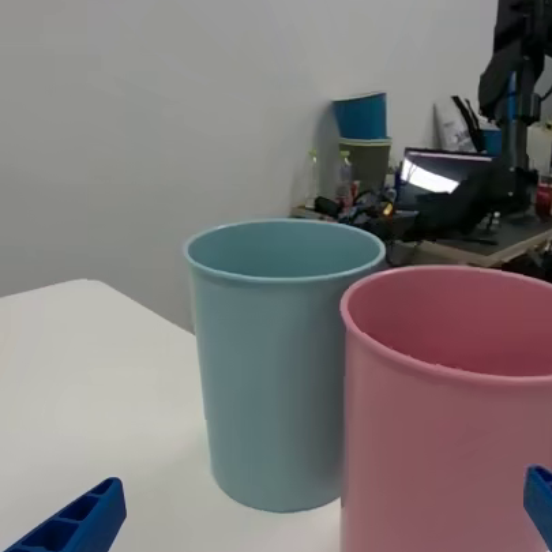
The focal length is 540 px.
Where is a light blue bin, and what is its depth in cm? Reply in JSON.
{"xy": [271, 342], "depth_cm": 39.5}
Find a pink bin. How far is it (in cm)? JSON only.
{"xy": [446, 401], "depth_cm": 26.8}
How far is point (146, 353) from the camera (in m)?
0.728
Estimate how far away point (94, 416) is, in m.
0.595
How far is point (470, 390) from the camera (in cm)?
26.1
